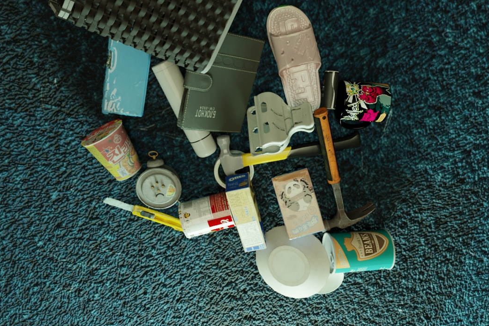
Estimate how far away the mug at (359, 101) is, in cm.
93.3
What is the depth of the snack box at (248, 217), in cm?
98.8
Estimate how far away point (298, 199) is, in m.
0.980
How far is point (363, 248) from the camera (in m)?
0.983
